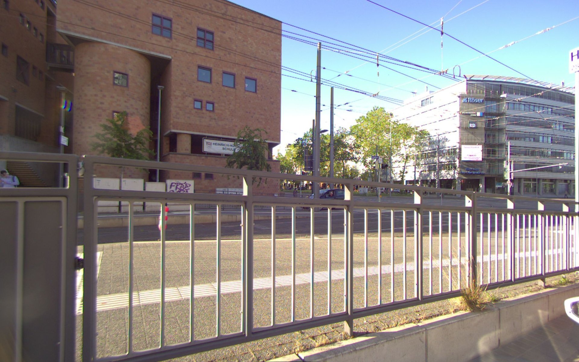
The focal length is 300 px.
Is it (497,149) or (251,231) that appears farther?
(497,149)

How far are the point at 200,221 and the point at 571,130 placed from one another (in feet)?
33.6

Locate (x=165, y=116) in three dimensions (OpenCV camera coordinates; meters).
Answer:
(-12.35, -6.27, 29.10)

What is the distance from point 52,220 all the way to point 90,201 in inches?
112

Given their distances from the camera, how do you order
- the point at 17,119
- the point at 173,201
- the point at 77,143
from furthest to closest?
the point at 17,119
the point at 77,143
the point at 173,201

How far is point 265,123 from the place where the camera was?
33.7 m

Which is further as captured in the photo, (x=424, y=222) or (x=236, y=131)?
(x=236, y=131)

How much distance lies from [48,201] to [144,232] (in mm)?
5883

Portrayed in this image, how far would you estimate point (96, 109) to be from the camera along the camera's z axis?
24853 millimetres

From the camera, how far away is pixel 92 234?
791 centimetres

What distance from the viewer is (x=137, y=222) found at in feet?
33.0

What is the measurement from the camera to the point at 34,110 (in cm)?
3005

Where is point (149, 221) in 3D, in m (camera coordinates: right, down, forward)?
(-4.93, 1.27, 10.26)

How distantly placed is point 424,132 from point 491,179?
2068 cm

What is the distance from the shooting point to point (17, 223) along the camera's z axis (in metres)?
8.48

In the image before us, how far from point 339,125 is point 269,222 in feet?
179

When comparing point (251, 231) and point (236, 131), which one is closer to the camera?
point (251, 231)

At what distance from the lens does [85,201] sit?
11536 millimetres

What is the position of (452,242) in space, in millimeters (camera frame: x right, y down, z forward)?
(3358, 1183, 6215)

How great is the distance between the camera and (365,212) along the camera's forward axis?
618 inches

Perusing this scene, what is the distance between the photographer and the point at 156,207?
42.3 feet

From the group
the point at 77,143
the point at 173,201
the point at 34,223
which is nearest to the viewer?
the point at 34,223

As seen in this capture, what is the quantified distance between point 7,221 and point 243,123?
24968 mm
